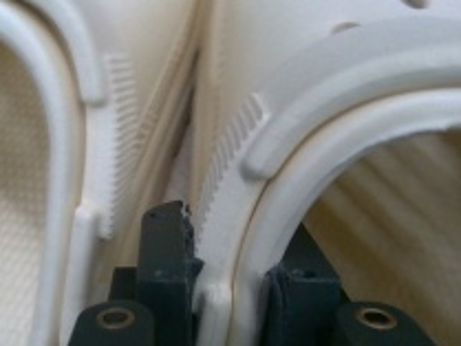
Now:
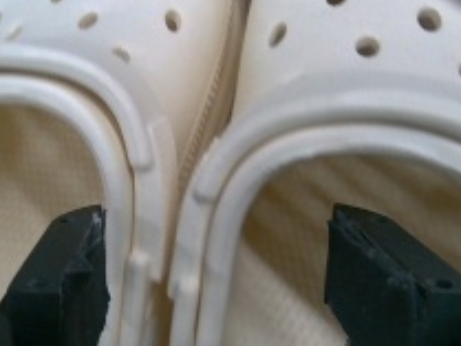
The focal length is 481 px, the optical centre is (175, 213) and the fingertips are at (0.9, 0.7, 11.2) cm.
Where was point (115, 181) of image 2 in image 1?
[61, 118]
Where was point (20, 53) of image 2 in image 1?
out of view
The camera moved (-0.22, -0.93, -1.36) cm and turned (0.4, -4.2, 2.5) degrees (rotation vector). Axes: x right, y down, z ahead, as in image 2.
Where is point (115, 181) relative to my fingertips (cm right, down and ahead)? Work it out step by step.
Match in image 1: (61, 118)
Lens distortion: small
Without the rotation = (61, 118) rotated by (-0.4, 4.2, -2.5) degrees = (94, 127)
Disparity in y = 127 − 181 = -54 px
Pixels from centre = 127 − 213 = -86 px
Depth = (focal length × move down − pixels from centre × move ahead) ÷ disparity = (481 × (-0.93) − (-86) × (-1.36)) ÷ (-54) = (-447.33 − 116.96) ÷ (-54) = -564.29 ÷ (-54) = 10.4 cm
Right of the camera = (x − centre x) × depth ÷ focal length = (115 − 175) × 10.4 ÷ 481 = -1.3 cm
Down from the camera = (y − centre y) × depth ÷ focal length = (181 − 213) × 10.4 ÷ 481 = -0.7 cm
From the fingertips = (right, down, depth) − fingertips = (-1.3, -0.7, 10.4) − (0.9, 0.7, 11.2) = (-2.2, -1.4, -0.8) cm
Would closing now pinch that exact spot? maybe
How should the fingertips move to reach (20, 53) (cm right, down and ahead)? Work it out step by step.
Match in image 1: out of view, so can't triangulate
Depth by eye ≈ 10.0 cm
Right of the camera = (x − centre x) × depth ÷ focal length = (20 − 175) × 10.0 ÷ 481 = -3.2 cm
Down from the camera = (y − centre y) × depth ÷ focal length = (53 − 213) × 10.0 ÷ 481 = -3.3 cm
From the fingertips = (right, down, depth) − fingertips = (-3.2, -3.3, 10.0) − (0.9, 0.7, 11.2) = (-4.1, -4.0, -1.2) cm
Would closing now pinch that exact spot? no
